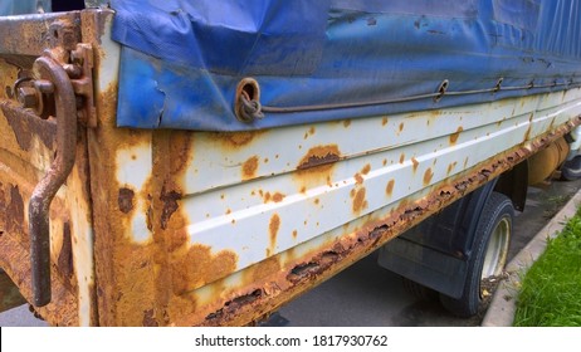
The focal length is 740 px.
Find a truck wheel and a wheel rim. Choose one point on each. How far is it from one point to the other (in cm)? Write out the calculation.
Truck wheel: at (484, 254), depth ~ 408.5 cm
Wheel rim: at (497, 249), depth ~ 463.2 cm
Difference across the image ~ 22.3 cm
Depth difference = 463.2 - 408.5 = 54.7 cm
Total distance = sqrt(difference across the image**2 + depth difference**2) = sqrt(22.3**2 + 54.7**2) = 59.1 cm
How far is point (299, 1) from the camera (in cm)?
194.6
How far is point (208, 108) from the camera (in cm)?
179.4
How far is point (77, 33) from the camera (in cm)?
165.7
